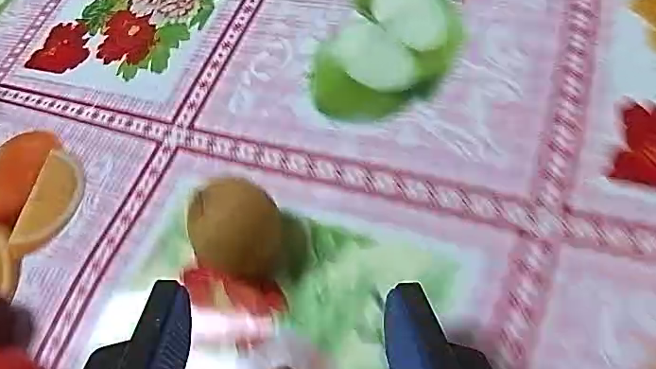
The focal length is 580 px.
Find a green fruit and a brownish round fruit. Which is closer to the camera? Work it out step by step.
Green fruit: pixel (336, 96), depth ≈ 18.6 cm
Brownish round fruit: pixel (231, 215), depth ≈ 14.7 cm
Compare the depths: 14.7 < 18.6
Answer: brownish round fruit
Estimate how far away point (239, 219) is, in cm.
14.7
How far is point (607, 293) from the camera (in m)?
0.12
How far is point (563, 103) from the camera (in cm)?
15.7
